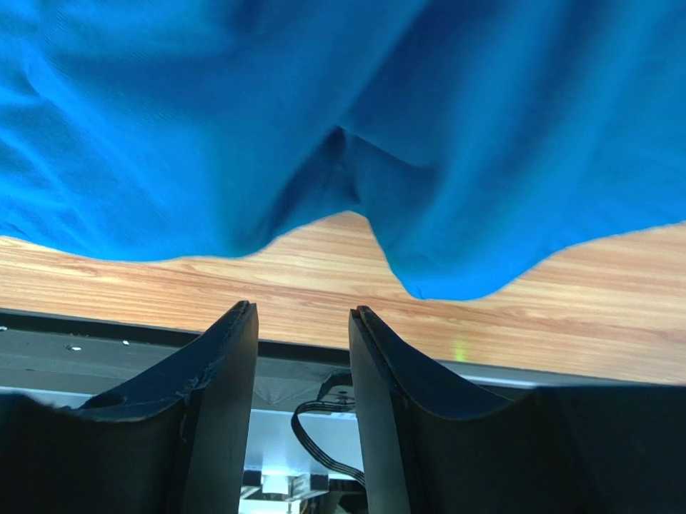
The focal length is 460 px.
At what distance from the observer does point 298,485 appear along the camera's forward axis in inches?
30.64

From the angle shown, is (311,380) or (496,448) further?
(311,380)

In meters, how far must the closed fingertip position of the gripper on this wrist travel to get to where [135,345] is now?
0.173

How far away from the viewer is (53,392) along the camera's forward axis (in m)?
0.350

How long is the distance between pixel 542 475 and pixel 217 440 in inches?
2.57

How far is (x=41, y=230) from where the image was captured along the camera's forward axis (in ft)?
0.535

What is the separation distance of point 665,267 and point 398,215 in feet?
0.427

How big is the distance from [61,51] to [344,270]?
0.434ft

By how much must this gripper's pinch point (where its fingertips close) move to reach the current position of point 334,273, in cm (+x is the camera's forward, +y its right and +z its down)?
(5.5, 1.0, -0.9)

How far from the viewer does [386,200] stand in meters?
0.146

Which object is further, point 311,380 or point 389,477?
point 311,380

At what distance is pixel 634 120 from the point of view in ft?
0.435

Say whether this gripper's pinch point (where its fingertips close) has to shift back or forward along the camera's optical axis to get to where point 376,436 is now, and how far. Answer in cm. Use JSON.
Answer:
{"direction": "back", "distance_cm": 6.4}

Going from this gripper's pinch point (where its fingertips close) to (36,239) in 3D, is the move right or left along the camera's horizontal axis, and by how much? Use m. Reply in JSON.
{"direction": "left", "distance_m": 0.107}

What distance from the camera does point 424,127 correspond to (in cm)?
12.7

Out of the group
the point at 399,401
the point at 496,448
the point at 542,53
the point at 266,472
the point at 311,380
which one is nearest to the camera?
the point at 496,448

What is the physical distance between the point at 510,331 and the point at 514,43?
7.21 inches

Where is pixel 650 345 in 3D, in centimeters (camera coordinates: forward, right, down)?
(27.7, 17.5, 5.0)

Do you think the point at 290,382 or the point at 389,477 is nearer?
the point at 389,477

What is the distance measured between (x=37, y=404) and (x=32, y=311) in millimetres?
250

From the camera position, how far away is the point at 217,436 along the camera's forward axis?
8.4 cm

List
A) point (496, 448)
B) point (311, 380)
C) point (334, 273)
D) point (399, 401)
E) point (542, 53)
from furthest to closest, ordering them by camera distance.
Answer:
1. point (311, 380)
2. point (334, 273)
3. point (542, 53)
4. point (399, 401)
5. point (496, 448)

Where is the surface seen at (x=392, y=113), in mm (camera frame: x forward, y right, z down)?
(126, 13, -39)

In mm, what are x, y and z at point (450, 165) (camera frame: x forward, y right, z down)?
(133, 30, -26)

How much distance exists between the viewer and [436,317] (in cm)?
24.4

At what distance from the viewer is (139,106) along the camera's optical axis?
108 mm

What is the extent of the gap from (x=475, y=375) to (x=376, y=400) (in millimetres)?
258
